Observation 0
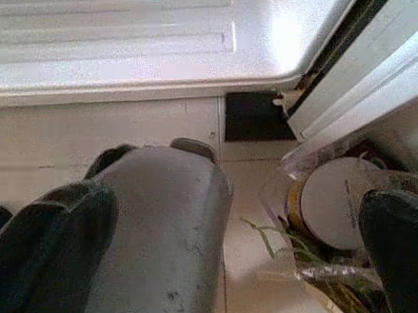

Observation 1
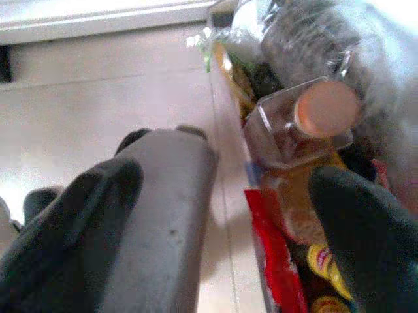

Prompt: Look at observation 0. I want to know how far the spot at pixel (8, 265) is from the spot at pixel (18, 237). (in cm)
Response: 0.6 centimeters

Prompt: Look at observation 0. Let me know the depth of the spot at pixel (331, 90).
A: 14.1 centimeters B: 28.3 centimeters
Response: B

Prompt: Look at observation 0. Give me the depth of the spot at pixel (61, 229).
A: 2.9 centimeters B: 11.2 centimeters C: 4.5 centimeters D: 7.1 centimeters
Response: D

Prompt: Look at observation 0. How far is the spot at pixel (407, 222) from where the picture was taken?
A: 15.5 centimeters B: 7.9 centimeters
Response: B

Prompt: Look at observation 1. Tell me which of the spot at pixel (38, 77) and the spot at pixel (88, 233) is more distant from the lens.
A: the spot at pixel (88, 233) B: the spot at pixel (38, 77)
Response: B

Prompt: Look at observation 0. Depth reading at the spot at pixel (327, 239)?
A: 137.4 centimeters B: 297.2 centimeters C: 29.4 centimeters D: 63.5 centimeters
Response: C

